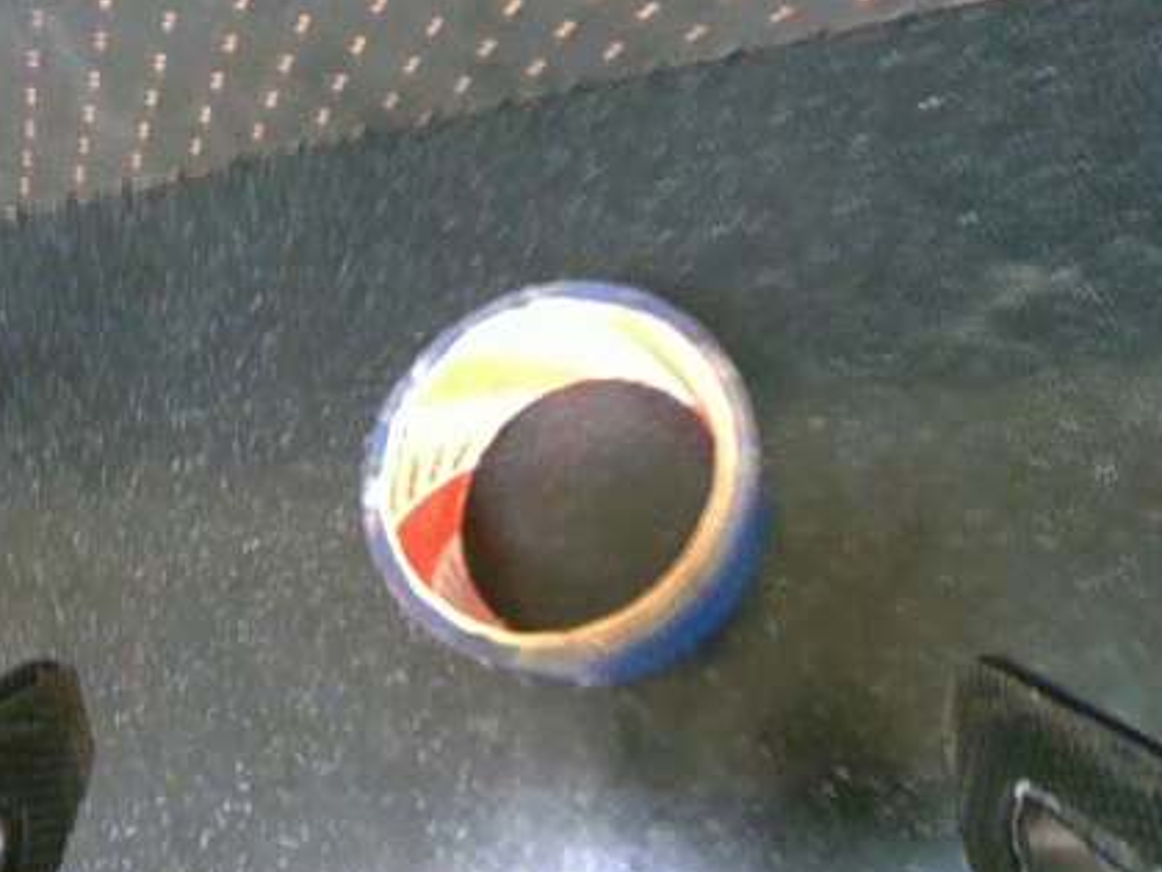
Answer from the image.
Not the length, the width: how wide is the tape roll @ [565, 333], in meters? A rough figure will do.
0.09
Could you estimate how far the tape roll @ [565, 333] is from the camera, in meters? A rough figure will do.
0.23
